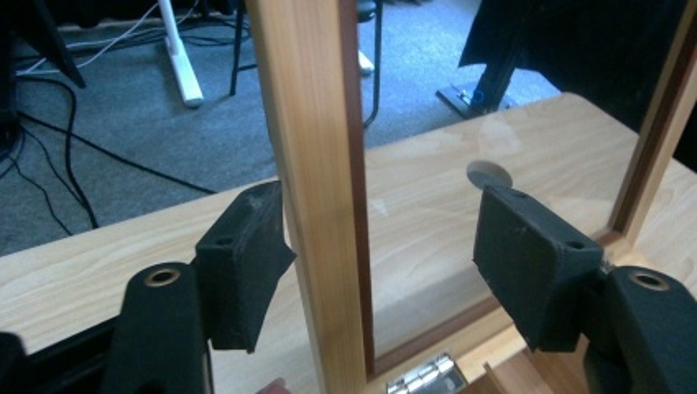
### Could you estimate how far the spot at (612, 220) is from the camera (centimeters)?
Somewhere near 22.3 centimetres.

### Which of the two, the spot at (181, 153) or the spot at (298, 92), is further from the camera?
The spot at (181, 153) is the farther one.

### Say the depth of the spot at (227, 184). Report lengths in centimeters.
110.1 centimetres, roughly.

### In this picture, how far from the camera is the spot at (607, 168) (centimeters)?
I'd estimate 21.2 centimetres.

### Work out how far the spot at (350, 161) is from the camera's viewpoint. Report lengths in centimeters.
Around 10.6 centimetres.

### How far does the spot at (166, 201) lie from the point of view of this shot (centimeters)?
Somewhere near 103.6 centimetres.

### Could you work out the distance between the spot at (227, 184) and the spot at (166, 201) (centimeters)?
About 17.7 centimetres.

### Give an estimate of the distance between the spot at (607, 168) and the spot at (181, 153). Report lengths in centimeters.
It comes to 118.3 centimetres.

